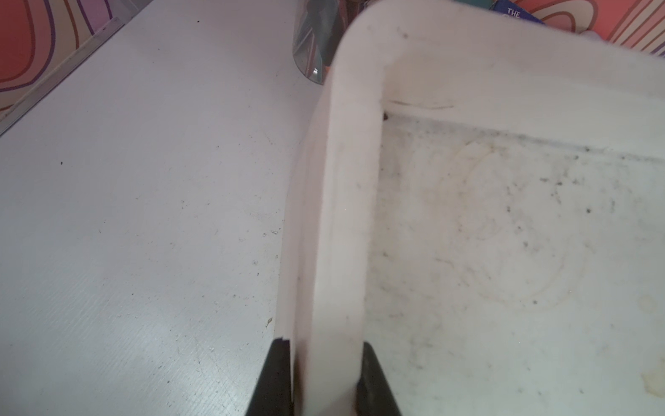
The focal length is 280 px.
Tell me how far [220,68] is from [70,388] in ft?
1.15

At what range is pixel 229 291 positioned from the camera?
0.32 meters

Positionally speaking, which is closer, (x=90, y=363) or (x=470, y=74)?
(x=470, y=74)

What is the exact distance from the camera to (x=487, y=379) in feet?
0.36

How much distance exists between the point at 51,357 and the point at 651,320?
45.4cm

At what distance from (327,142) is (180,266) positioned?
11.82 inches

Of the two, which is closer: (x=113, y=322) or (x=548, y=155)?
(x=548, y=155)

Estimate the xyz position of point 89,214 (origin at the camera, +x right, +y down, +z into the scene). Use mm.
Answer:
(-256, 6, 299)

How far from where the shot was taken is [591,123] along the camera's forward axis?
10.7cm

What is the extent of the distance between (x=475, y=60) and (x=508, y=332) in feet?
0.31

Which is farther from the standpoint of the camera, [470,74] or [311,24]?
[311,24]

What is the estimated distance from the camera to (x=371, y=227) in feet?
0.24

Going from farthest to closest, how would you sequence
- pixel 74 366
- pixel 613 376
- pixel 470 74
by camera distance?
pixel 74 366 > pixel 613 376 > pixel 470 74

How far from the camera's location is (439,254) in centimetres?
11.0

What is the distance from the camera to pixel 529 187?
11.9 centimetres

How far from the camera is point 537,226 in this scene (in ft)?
0.39

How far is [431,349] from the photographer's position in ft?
0.35

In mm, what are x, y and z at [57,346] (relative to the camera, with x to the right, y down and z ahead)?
(-270, 127, 284)

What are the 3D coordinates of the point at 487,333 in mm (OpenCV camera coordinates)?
(60, 45, 111)

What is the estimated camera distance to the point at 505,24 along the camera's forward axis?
77 mm

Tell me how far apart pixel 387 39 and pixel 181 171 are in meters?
0.31

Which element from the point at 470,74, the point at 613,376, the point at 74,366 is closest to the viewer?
the point at 470,74
